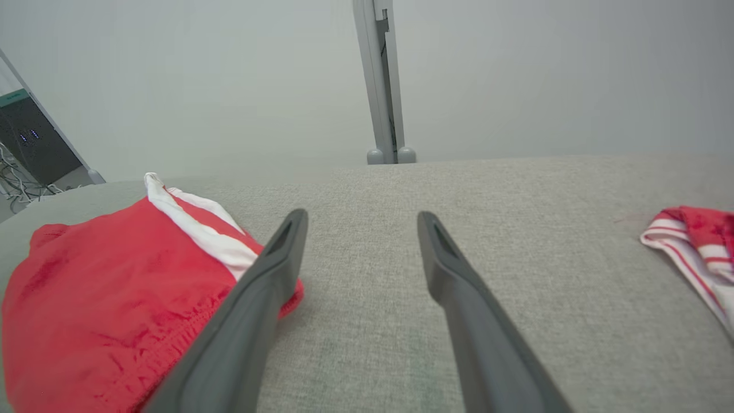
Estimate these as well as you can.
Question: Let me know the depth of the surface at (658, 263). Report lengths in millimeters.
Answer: 164

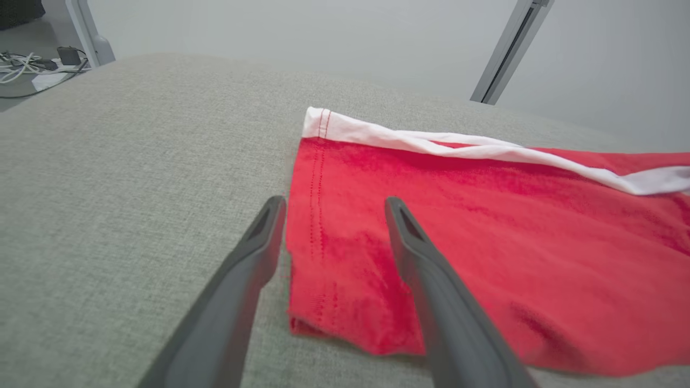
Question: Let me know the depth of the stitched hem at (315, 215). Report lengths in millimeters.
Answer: 162

